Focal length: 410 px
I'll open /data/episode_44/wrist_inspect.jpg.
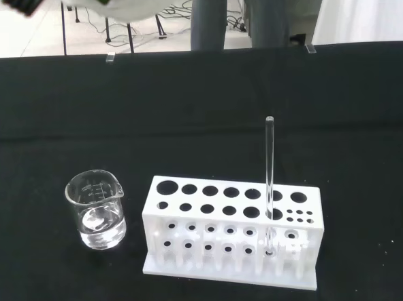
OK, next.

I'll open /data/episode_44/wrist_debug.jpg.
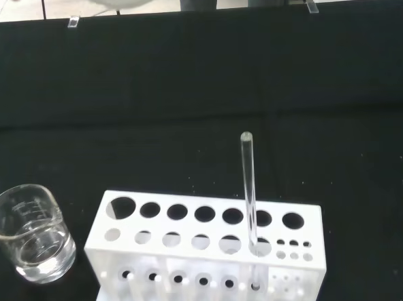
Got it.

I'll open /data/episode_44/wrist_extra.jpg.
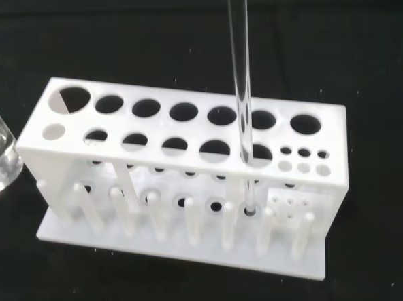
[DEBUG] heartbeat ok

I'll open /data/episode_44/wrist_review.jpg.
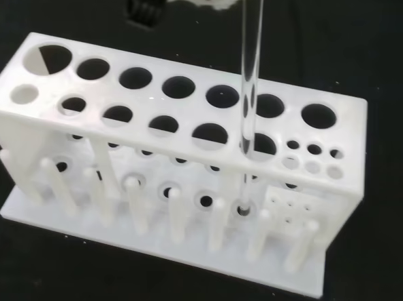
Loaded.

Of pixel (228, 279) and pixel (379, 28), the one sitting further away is pixel (379, 28).
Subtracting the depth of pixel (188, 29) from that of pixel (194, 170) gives -102 mm.
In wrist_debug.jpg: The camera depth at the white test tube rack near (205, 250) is 390 mm.
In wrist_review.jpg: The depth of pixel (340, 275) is 285 mm.
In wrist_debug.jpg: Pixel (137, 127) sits 642 mm from the camera.
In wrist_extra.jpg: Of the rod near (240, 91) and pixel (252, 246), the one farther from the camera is pixel (252, 246).
